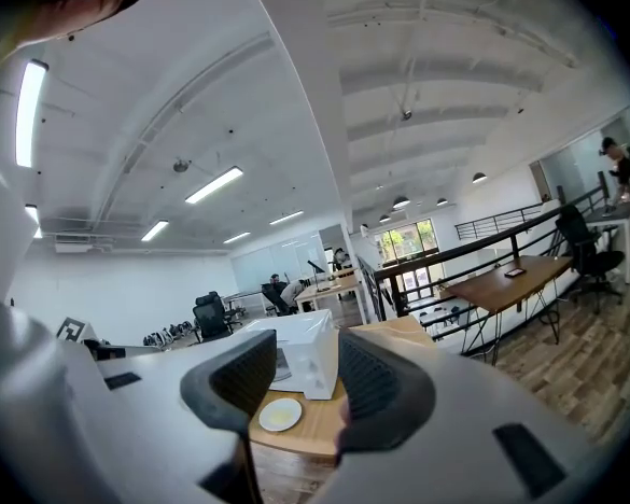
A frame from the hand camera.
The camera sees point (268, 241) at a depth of 21 feet.
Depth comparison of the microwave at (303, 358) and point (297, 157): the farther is point (297, 157).
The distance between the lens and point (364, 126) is 10 feet.
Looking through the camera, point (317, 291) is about 8 feet away.
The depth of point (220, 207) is 15 feet.
